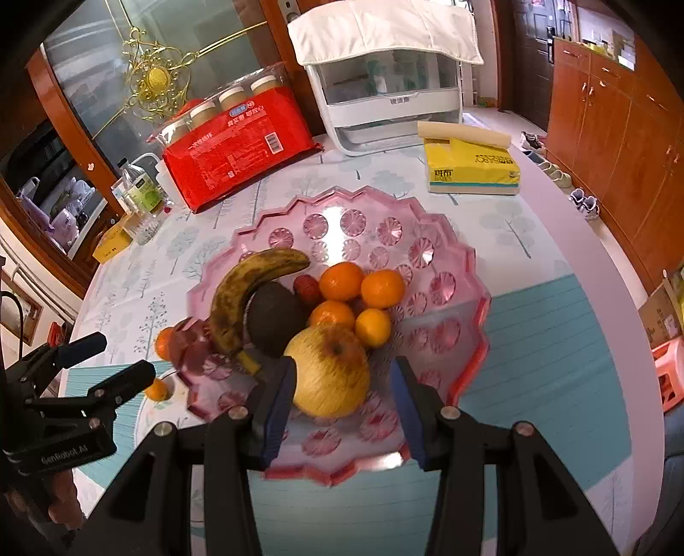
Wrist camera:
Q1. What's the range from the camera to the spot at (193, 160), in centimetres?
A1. 39.3 centimetres

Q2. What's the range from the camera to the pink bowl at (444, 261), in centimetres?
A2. 21.1 centimetres

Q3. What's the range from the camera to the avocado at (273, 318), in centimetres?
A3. 22.2 centimetres

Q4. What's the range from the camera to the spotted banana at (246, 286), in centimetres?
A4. 24.5 centimetres

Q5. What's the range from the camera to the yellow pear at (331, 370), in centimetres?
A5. 16.1 centimetres

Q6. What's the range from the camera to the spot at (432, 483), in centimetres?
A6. 16.3 centimetres

